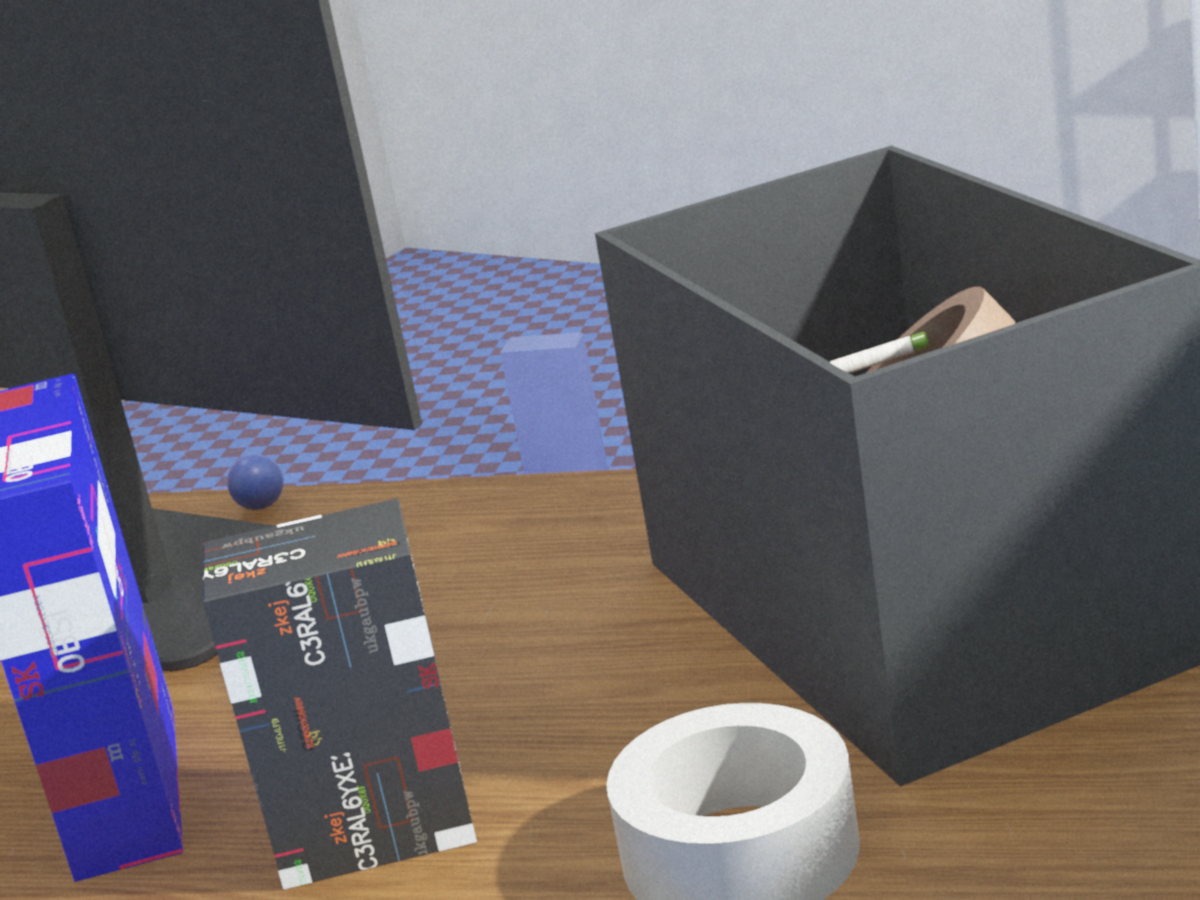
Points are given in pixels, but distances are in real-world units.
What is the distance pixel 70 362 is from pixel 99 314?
1.37 inches

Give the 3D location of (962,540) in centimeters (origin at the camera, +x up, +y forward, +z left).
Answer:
(-4.3, 97.2, -17.4)

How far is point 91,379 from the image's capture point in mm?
1252

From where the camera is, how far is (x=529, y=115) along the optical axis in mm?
4455

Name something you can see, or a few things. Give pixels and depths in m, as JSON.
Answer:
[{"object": "box", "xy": [336, 692], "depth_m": 0.976}]

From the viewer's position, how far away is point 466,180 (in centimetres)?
465.1

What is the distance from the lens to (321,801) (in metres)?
1.00

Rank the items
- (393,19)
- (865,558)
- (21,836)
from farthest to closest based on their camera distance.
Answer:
(393,19) → (21,836) → (865,558)

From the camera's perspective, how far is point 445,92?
457.2cm

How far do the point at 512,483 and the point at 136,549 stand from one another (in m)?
0.27

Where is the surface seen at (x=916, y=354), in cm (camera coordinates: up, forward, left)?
(5.3, 111.7, -17.5)

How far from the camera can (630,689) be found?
1.13 meters

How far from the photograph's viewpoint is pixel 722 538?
1.13 meters

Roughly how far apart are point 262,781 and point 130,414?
3.27m

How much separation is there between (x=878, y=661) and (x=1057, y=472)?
0.414 feet

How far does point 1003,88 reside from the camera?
12.299 feet

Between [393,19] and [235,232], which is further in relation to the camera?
[393,19]

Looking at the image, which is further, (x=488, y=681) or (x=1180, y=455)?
(x=488, y=681)
